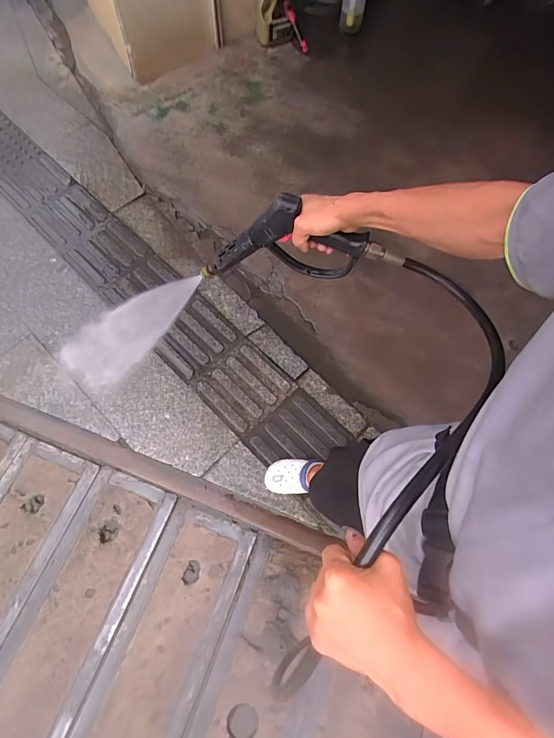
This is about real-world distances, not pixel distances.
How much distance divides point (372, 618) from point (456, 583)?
90mm

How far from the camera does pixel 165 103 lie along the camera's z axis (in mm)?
1619

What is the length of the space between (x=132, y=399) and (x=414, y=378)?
104.2 cm

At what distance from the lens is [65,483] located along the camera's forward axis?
134.8cm

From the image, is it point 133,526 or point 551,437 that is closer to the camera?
point 551,437

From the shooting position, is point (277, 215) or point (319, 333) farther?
point (319, 333)

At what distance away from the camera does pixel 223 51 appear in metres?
1.490

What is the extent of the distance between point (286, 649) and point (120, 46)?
2165mm

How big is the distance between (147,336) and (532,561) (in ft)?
3.321

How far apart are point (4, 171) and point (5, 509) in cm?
139.2

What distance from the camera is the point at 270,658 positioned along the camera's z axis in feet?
3.887

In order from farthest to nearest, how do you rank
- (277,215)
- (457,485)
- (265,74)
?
1. (265,74)
2. (277,215)
3. (457,485)

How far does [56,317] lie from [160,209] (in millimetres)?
600

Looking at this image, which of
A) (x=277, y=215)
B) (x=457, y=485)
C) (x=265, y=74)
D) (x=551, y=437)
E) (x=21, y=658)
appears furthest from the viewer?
(x=265, y=74)

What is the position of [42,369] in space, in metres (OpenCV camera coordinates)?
(-0.861, 0.001, 1.470)

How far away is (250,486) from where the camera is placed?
1360 millimetres

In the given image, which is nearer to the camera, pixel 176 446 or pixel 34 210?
pixel 176 446

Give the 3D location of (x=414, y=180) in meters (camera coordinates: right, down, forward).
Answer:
(0.645, -0.886, 1.880)

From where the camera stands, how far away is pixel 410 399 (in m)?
1.473

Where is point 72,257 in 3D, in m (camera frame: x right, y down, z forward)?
(-0.822, -0.449, 1.614)

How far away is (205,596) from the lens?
1.237 metres

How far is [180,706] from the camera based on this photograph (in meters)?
1.138

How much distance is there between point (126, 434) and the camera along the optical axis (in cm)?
140.4
